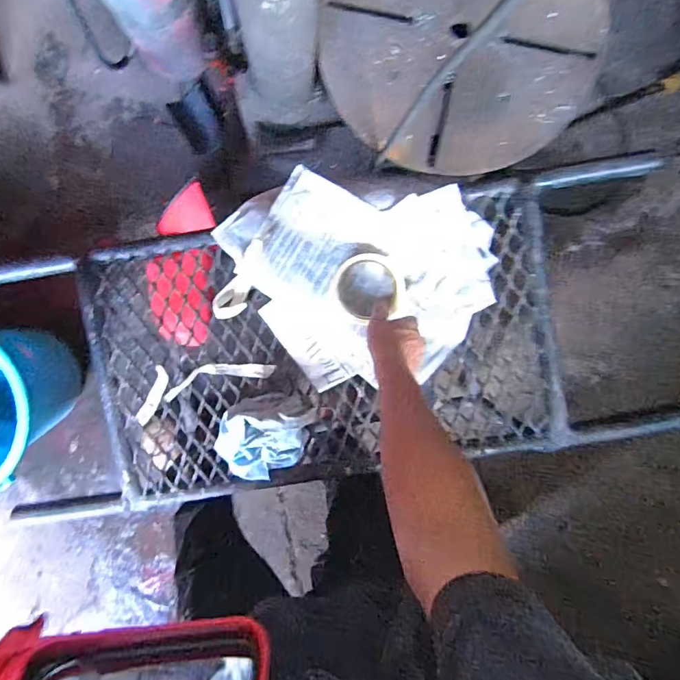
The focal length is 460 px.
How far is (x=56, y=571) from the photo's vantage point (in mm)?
1253

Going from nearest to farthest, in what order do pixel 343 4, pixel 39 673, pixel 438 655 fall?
pixel 438 655 → pixel 39 673 → pixel 343 4

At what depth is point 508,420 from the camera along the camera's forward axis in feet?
2.349

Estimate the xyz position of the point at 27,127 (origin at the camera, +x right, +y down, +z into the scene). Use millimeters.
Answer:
(-820, -558, 1084)

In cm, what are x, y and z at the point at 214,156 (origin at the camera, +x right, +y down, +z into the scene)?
(-31.6, -46.2, 109.0)

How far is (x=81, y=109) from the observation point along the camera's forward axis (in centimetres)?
108.3

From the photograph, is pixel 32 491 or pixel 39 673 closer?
pixel 39 673

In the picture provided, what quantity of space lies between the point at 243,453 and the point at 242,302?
0.718 feet

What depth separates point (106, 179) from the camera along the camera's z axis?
1.146m

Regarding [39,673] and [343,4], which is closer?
[39,673]

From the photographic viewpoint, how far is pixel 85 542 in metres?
1.245

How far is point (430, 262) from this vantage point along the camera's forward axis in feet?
2.170

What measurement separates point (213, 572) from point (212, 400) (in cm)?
39.2

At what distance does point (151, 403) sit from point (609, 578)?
1460mm

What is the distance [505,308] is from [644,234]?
34.04 inches

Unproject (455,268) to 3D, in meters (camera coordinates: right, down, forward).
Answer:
(0.160, -0.104, 0.664)

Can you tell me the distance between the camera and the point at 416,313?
2.160 feet

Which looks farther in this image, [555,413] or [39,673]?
[555,413]

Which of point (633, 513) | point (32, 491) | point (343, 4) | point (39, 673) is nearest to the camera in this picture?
point (39, 673)

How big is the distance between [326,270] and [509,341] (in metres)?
0.285

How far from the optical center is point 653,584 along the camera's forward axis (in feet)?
4.609

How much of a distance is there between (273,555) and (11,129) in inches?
52.32

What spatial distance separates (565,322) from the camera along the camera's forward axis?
132.4 cm
